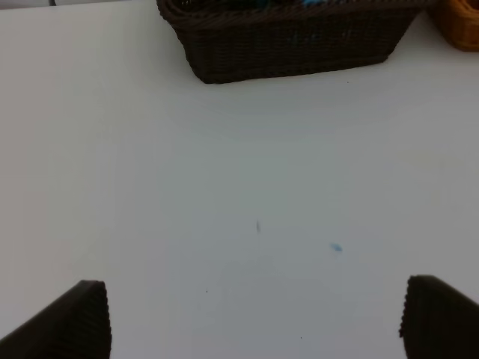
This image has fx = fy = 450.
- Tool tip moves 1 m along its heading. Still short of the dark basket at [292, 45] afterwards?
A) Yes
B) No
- B)
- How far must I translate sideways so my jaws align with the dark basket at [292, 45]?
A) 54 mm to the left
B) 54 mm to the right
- B)
